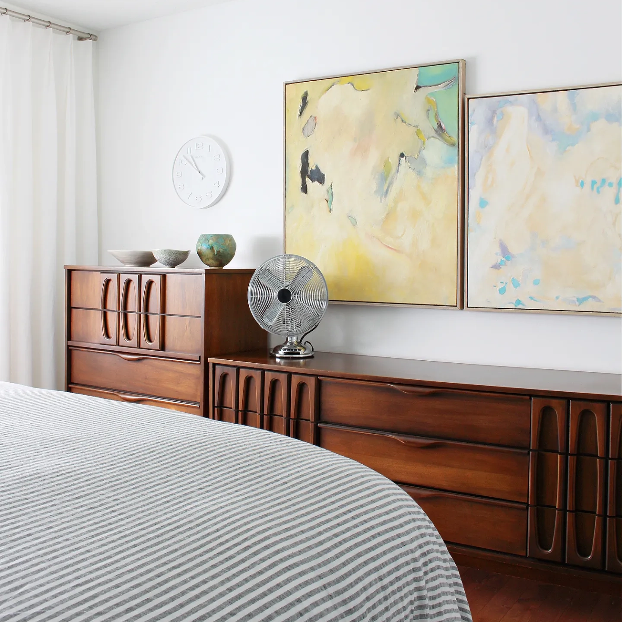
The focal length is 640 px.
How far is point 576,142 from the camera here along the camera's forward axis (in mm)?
2488

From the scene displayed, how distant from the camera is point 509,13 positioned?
8.65ft

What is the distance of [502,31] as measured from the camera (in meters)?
2.66

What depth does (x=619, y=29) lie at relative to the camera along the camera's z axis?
8.00ft

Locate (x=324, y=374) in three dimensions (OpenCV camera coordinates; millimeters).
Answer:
(54, 254, 2566)

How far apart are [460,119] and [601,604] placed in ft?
6.27

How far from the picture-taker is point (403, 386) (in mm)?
2398

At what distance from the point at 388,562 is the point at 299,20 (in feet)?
9.29

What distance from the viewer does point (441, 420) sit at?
235 cm

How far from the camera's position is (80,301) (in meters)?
3.44

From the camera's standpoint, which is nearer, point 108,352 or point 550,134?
point 550,134

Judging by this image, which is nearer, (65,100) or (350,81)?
(350,81)

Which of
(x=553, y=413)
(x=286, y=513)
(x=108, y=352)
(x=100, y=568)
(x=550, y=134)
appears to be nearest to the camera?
(x=100, y=568)

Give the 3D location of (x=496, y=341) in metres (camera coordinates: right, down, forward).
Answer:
(0.79, 0.13, 2.74)

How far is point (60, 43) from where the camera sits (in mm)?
3762

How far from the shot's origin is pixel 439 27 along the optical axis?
2.79 m

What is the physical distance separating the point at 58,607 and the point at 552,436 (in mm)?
1821

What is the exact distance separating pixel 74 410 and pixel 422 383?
1273 millimetres

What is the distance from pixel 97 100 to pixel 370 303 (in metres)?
2.26

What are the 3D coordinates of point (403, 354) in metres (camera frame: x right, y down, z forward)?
(0.42, 0.20, 2.95)

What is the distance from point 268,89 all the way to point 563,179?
5.08 ft

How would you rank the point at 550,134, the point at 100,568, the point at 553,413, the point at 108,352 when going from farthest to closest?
1. the point at 108,352
2. the point at 550,134
3. the point at 553,413
4. the point at 100,568

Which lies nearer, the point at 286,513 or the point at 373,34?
the point at 286,513
